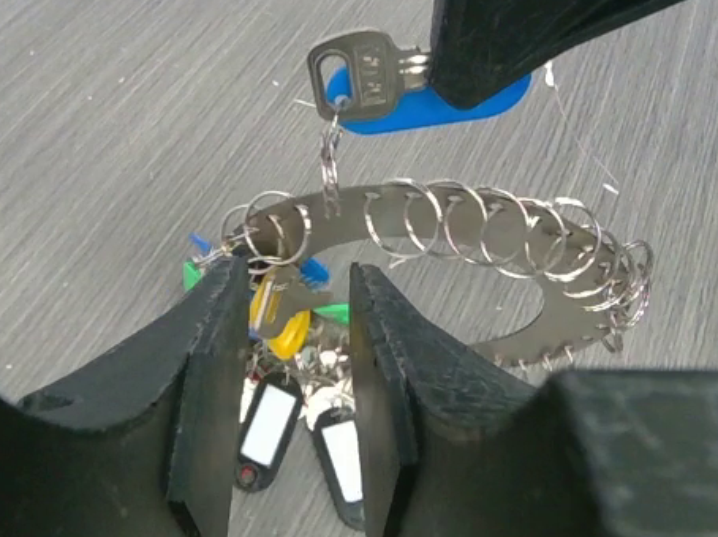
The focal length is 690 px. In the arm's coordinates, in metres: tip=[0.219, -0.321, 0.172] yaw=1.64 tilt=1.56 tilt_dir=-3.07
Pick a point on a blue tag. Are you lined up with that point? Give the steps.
Blue tag: at (423, 109)
Going straight down, the gripper lands at: (306, 487)
Gap right in the picture: about 0.030 m
Gap up in the picture: about 0.038 m
Picture right, in the arm's axes = (cos(yaw), sin(yaw)) = (cos(1.64), sin(1.64)) = (-0.069, 0.998)
Picture up, in the arm's axes = (-sin(yaw), cos(yaw)) = (-0.998, -0.069)
Move = gap right * picture right + gap up * picture up = 0.030 * (-0.069, 0.998) + 0.038 * (-0.998, -0.069) = (-0.040, 0.027) m
New position = tip + move = (0.219, -0.321) + (-0.040, 0.027) = (0.179, -0.294) m
Distance to move = sqrt((-0.040)^2 + 0.027^2) = 0.048 m
Lined up (within 0.02 m)? 0.048 >= 0.02, so no
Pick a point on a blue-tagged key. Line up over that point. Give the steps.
Blue-tagged key: at (375, 97)
Going straight down, the gripper lands at: (306, 487)
Gap right in the picture: about 0.018 m
Gap up in the picture: about 0.038 m
Picture right, in the arm's axes = (cos(yaw), sin(yaw)) = (cos(1.64), sin(1.64)) = (-0.069, 0.998)
Picture up, in the arm's axes = (-sin(yaw), cos(yaw)) = (-0.998, -0.069)
Move = gap right * picture right + gap up * picture up = 0.018 * (-0.069, 0.998) + 0.038 * (-0.998, -0.069) = (-0.039, 0.015) m
New position = tip + move = (0.219, -0.321) + (-0.039, 0.015) = (0.180, -0.306) m
Distance to move = sqrt((-0.039)^2 + 0.015^2) = 0.042 m
Lined up to begin with (within 0.02 m)? 0.042 >= 0.02, so no
